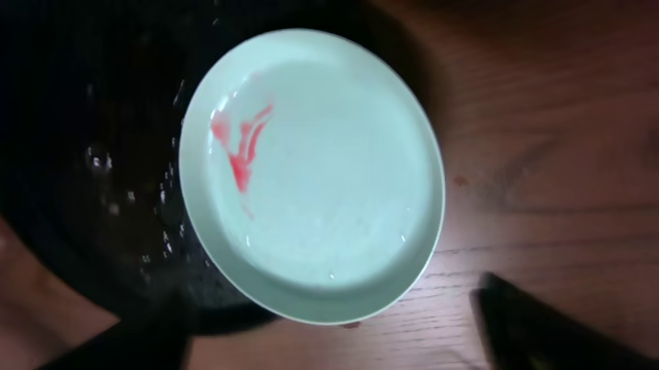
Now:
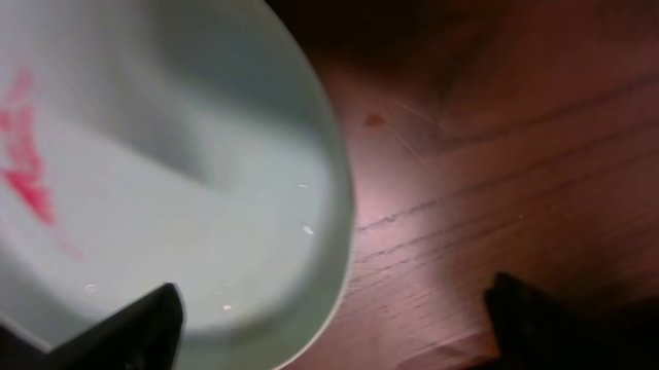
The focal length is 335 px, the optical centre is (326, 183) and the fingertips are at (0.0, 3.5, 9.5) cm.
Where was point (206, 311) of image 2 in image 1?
[317, 275]
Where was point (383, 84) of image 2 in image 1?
[473, 159]
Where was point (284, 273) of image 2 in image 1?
[376, 263]
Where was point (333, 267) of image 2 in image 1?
[413, 264]
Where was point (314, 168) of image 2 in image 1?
[418, 201]
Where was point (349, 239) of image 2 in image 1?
[430, 250]
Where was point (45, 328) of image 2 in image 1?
[218, 257]
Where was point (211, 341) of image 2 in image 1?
[314, 295]
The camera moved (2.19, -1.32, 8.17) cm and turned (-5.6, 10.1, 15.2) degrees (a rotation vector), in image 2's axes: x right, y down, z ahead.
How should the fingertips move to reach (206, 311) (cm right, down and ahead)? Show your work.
Match in image 1: (317, 275)
Lens distortion: small
With the camera's turn undone = (317, 275) rotated by (5.6, -10.1, -15.2) degrees = (279, 249)
Disparity in x = 279 − 206 = 73 px
Pixels from centre = 279 − 326 = -47 px
Depth = (focal length × move right − pixels from centre × move ahead) ÷ disparity = (335 × 2.19 − (-47) × 8.17) ÷ 73 = (733.65 − (-383.99)) ÷ 73 = 1117.64 ÷ 73 = 15.3 cm
Right of the camera = (x − centre x) × depth ÷ focal length = (206 − 326) × 15.3 ÷ 335 = -5.5 cm
Down from the camera = (y − centre y) × depth ÷ focal length = (311 − 183) × 15.3 ÷ 335 = 5.8 cm
From the fingertips = (right, down, depth) − fingertips = (-5.5, 5.8, 15.3) − (0.0, 3.5, 9.5) = (-5.5, 2.3, 5.8) cm
Would closing now pinch that exact spot? no
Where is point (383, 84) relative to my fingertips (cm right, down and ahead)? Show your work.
Match in image 1: (473, 159)
Lens distortion: small
With the camera's turn undone = (473, 159) rotated by (5.6, -10.1, -15.2) degrees = (394, 100)
Disparity in y = 100 − 84 = 16 px
Pixels from centre = 100 − 183 = -83 px
Depth = (focal length × move down − pixels from centre × move ahead) ÷ disparity = (335 × (-1.32) − (-83) × 8.17) ÷ 16 = (-442.2 − (-678.11)) ÷ 16 = 235.91 ÷ 16 = 14.7 cm
Right of the camera = (x − centre x) × depth ÷ focal length = (383 − 326) × 14.7 ÷ 335 = 2.5 cm
Down from the camera = (y − centre y) × depth ÷ focal length = (84 − 183) × 14.7 ÷ 335 = -4.3 cm
From the fingertips = (right, down, depth) − fingertips = (2.5, -4.3, 14.7) − (0.0, 3.5, 9.5) = (2.5, -7.8, 5.2) cm
Would closing now pinch that exact spot? no
